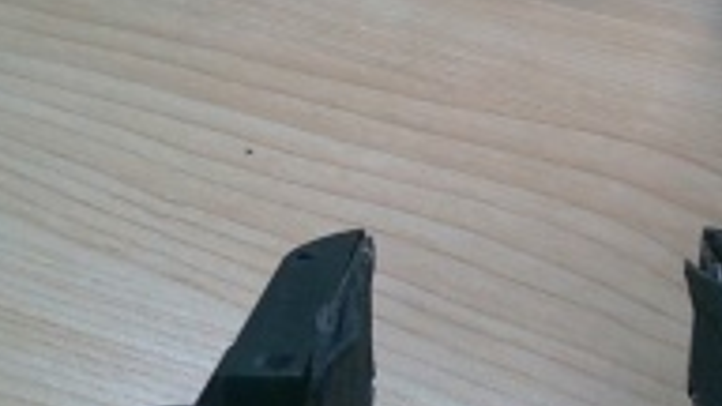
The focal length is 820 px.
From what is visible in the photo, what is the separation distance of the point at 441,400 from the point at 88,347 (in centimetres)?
7.9

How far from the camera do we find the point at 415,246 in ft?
0.610

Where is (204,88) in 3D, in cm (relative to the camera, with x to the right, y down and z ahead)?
(-4.4, -3.3, 24.5)

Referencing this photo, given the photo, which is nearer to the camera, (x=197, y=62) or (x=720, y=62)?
(x=720, y=62)

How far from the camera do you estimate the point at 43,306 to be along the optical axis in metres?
0.195

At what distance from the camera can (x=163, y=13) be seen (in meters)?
0.279

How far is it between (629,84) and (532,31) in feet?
0.122

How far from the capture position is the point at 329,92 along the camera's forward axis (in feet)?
0.762

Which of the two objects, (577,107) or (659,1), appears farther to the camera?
(659,1)

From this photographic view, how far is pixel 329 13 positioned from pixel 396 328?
12.5 centimetres

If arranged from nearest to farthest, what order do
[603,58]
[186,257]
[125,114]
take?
[186,257], [603,58], [125,114]

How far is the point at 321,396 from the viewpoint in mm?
73

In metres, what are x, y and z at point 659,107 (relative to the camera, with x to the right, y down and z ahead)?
(0.076, -0.025, 0.202)

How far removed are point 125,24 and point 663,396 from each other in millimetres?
208

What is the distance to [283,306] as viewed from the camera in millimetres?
85

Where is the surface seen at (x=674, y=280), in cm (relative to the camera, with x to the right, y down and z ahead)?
(6.6, 1.6, 16.4)

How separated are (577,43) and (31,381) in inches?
6.35

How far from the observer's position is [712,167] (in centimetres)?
18.4

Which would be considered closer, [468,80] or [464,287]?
[464,287]

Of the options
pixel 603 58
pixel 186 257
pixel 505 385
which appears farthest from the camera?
pixel 603 58

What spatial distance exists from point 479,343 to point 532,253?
0.085 ft

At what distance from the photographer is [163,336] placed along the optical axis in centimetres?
18.2

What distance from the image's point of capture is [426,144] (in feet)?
0.687
